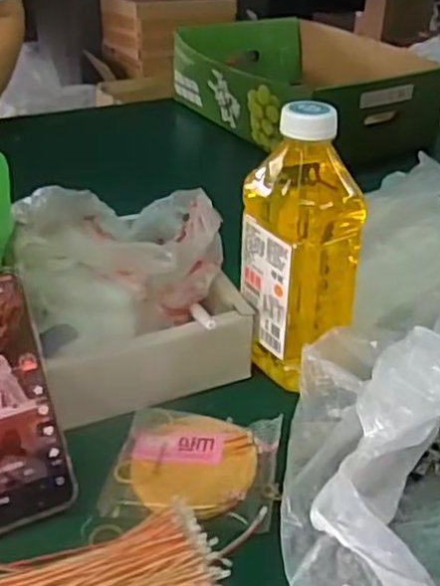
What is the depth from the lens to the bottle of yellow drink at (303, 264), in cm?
51.9
